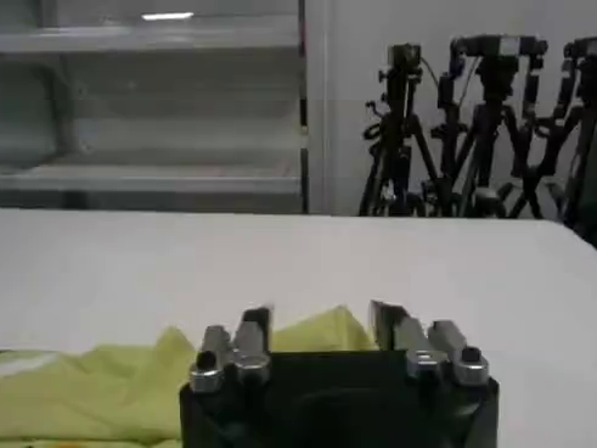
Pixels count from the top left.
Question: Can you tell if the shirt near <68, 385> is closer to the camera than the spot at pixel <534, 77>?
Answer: yes

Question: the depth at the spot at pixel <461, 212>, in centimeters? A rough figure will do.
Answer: 112 centimeters

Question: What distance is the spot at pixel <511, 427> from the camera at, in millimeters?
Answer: 243 millimeters

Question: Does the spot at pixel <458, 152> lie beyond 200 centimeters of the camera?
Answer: no

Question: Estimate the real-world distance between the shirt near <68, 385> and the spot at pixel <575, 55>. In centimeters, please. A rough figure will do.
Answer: 138 centimeters

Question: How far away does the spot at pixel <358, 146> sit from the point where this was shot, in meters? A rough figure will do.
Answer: 1.51 meters

